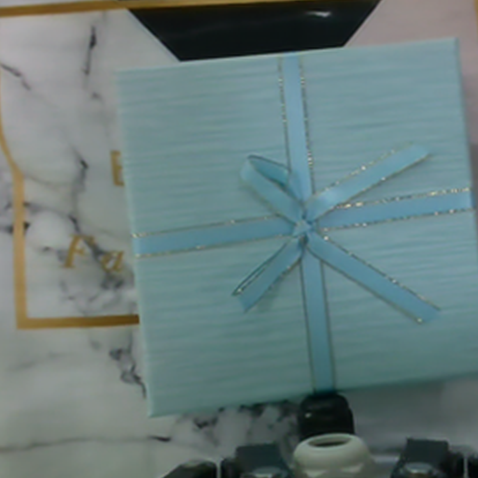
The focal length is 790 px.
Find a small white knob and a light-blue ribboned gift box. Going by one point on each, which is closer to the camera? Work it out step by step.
Small white knob: at (334, 454), depth ≈ 25.1 cm
Light-blue ribboned gift box: at (309, 283), depth ≈ 34.6 cm
Depths: 25.1 < 34.6
Closer to the camera: small white knob
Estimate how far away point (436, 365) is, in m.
0.35
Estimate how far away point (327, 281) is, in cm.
34.7
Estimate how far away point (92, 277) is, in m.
0.41
